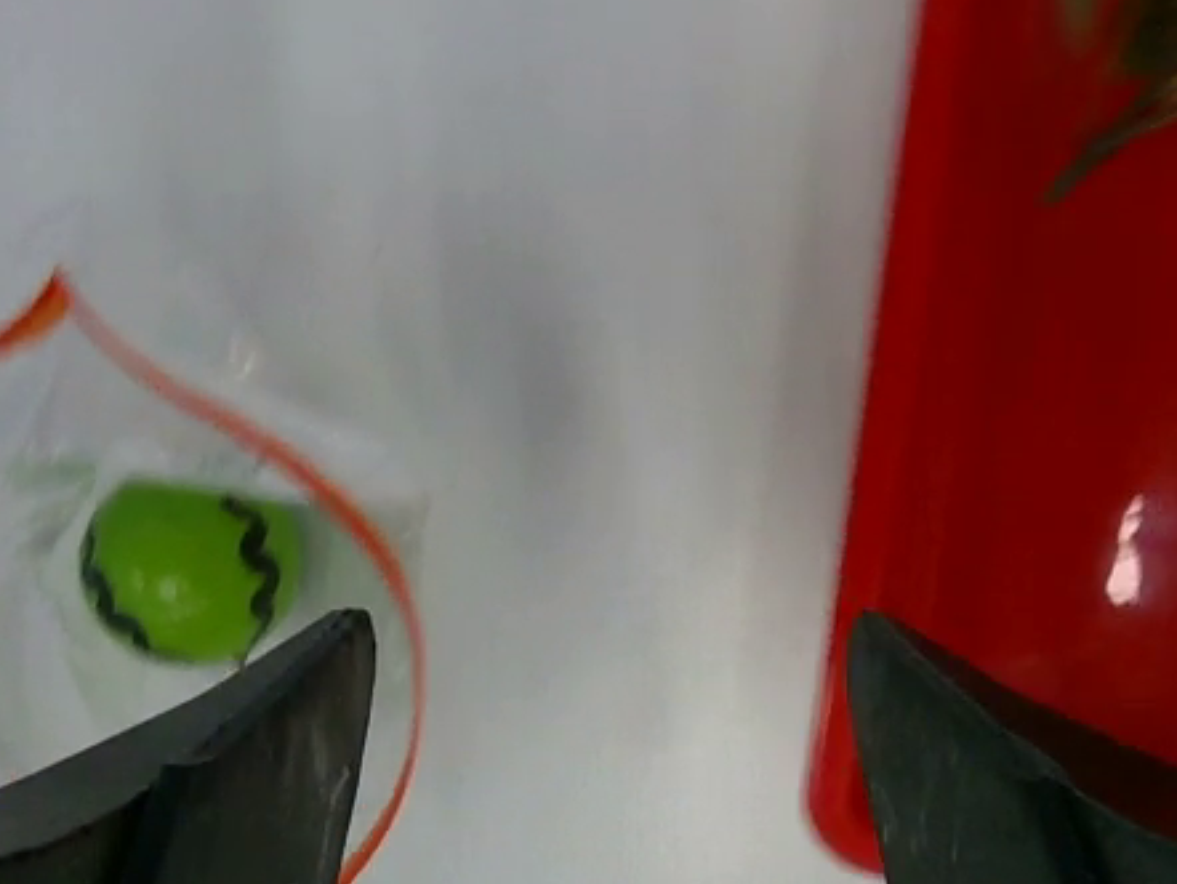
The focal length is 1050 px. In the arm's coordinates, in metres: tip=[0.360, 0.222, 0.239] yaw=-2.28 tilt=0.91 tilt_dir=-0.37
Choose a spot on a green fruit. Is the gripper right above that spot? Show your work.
Green fruit: pixel (190, 571)
Going straight down, the gripper lands at: (837, 551)
Error right in the picture ≈ -0.240 m
Error up in the picture ≈ -0.014 m
Picture right, in the arm's axes = (cos(yaw), sin(yaw)) = (cos(-2.28), sin(-2.28)) = (-0.651, -0.759)
Picture up, in the arm's axes = (-sin(yaw), cos(yaw)) = (0.759, -0.651)
Move = error right × picture right + error up × picture up = -0.240 × (-0.651, -0.759) + (-0.014) × (0.759, -0.651) = (0.146, 0.191) m
New position = tip + move = (0.360, 0.222) + (0.146, 0.191) = (0.506, 0.413) m
Distance to move = √(0.146² + 0.191²) = 0.240 m
Lined up (within 0.02 m)? 0.240 ≥ 0.02, so no
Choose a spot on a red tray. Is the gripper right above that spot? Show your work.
Red tray: pixel (1159, 451)
Going straight down, the gripper lands at: (837, 551)
Error right in the picture ≈ 0.087 m
Error up in the picture ≈ 0.028 m
Picture right, in the arm's axes = (cos(yaw), sin(yaw)) = (cos(-2.28), sin(-2.28)) = (-0.651, -0.759)
Picture up, in the arm's axes = (-sin(yaw), cos(yaw)) = (0.759, -0.651)
Move = error right × picture right + error up × picture up = 0.087 × (-0.651, -0.759) + 0.028 × (0.759, -0.651) = (-0.035, -0.084) m
New position = tip + move = (0.360, 0.222) + (-0.035, -0.084) = (0.325, 0.138) m
Distance to move = √((-0.035)² + (-0.084)²) = 0.091 m
Lined up (within 0.02 m)? 0.091 ≥ 0.02, so no
